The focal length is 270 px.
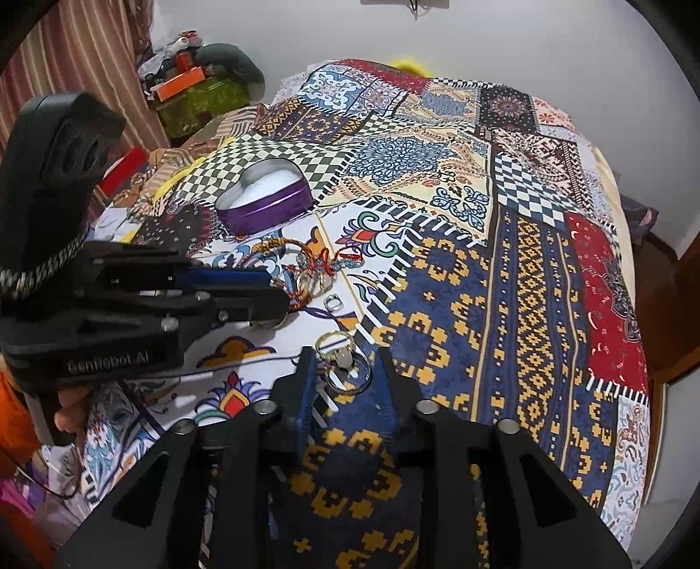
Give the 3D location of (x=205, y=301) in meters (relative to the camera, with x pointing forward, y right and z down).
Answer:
(0.107, -0.058, 0.005)

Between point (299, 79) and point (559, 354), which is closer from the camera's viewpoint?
point (559, 354)

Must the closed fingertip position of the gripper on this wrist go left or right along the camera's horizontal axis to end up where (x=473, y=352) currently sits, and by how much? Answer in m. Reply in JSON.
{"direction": "right", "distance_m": 0.070}

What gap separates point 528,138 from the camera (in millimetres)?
383

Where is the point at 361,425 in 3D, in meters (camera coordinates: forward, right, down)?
(0.102, 0.009, 0.056)

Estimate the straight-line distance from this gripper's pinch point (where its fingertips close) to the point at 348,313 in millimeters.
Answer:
30

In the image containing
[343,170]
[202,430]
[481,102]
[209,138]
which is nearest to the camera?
[202,430]

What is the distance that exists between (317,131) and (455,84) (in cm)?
46.7

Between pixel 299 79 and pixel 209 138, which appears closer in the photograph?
pixel 299 79

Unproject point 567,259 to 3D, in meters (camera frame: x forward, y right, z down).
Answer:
(0.175, 0.200, -0.027)

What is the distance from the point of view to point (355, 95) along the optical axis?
452mm

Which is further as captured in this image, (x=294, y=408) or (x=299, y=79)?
(x=299, y=79)

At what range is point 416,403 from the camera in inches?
3.07

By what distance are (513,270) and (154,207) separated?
0.511m

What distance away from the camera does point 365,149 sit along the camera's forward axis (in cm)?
30.1

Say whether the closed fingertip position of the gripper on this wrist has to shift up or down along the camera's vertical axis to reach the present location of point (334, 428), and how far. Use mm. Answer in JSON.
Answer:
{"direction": "down", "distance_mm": 21}

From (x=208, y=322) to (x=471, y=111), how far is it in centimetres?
66.7

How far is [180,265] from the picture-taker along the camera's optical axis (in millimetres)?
134

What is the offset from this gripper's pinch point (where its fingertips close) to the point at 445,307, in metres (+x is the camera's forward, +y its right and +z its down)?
(0.019, 0.059, -0.026)

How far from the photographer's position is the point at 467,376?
120 millimetres

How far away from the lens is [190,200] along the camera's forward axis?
32.0cm

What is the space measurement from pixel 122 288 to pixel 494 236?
26.5cm

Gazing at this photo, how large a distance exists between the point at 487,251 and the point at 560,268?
0.073m

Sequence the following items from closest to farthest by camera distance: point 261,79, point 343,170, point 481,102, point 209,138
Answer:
point 343,170 < point 481,102 < point 209,138 < point 261,79

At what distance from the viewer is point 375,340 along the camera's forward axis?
0.441 feet

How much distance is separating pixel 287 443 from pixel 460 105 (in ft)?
2.326

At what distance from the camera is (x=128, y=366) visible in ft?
0.212
